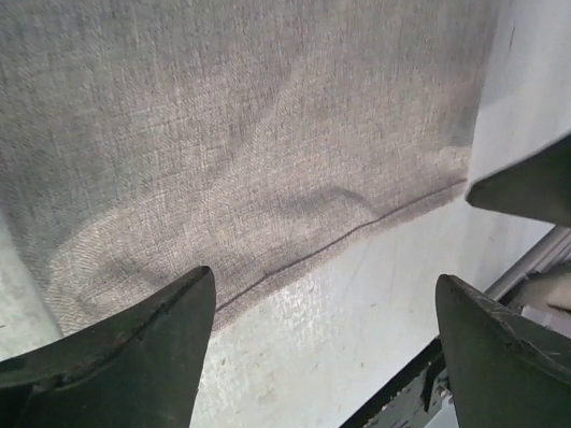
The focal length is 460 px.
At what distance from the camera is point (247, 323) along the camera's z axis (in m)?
0.236

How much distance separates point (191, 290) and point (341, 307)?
178 mm

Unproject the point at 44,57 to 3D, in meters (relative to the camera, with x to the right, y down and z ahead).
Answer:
(-0.065, -0.042, 0.132)

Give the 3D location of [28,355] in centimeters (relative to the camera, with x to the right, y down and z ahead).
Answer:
(-4.6, 2.6, 8.7)

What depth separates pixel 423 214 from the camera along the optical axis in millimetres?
304

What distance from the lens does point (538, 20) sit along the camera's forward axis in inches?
11.80

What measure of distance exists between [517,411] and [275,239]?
0.150 metres

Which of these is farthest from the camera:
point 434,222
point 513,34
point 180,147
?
point 434,222

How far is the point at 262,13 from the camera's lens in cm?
16.8

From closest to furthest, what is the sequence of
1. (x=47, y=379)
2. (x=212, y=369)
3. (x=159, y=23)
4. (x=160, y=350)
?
1. (x=47, y=379)
2. (x=160, y=350)
3. (x=159, y=23)
4. (x=212, y=369)

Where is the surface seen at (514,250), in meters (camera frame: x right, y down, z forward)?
(0.246, 0.039, 0.474)

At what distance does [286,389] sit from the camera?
28.8cm

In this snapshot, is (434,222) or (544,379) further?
(434,222)

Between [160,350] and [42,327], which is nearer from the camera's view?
[160,350]

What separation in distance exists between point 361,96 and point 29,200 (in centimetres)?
14.4

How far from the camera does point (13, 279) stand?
152mm

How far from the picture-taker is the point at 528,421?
77 mm

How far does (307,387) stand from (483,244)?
0.706 ft

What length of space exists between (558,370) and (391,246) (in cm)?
23.3

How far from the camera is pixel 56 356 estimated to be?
0.084m

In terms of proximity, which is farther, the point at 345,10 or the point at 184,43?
the point at 345,10

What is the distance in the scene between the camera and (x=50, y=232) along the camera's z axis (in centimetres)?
15.3

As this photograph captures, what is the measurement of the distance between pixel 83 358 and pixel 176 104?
0.331 feet
